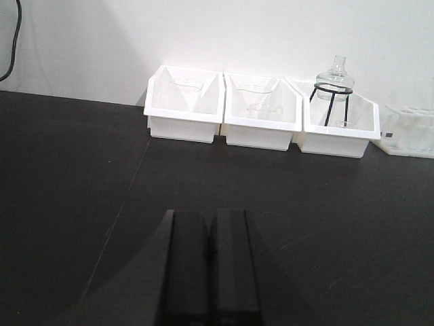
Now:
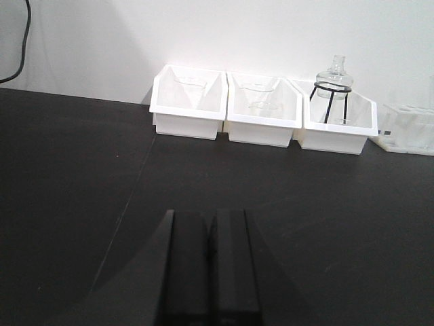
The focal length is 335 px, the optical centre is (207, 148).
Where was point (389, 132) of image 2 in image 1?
[391, 134]
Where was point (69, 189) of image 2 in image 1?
[57, 197]
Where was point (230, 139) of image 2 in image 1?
[228, 143]
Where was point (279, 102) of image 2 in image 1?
[278, 103]
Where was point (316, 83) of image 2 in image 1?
[316, 85]
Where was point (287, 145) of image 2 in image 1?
[286, 149]
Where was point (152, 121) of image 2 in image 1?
[146, 124]
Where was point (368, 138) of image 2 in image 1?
[370, 141]
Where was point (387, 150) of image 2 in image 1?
[389, 153]
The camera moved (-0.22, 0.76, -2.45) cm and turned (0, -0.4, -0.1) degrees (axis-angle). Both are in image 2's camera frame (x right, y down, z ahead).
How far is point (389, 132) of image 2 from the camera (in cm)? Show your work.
In image 1: (391, 134)
Lens distortion: small
Corrected for the turn = (391, 134) rotated by (0, 0.4, 0.1) degrees = (394, 134)
Parallax in x = 394 - 389 = 5 px, too small to triangulate
Depth by eye ~ 82.8 cm
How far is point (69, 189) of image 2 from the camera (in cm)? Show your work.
In image 1: (57, 197)
Lens distortion: small
Corrected for the turn = (57, 197) rotated by (0, 0.4, 0.1) degrees = (60, 197)
Parallax in x = 60 - 69 = -9 px, too small to triangulate
Depth by eye ~ 47.8 cm
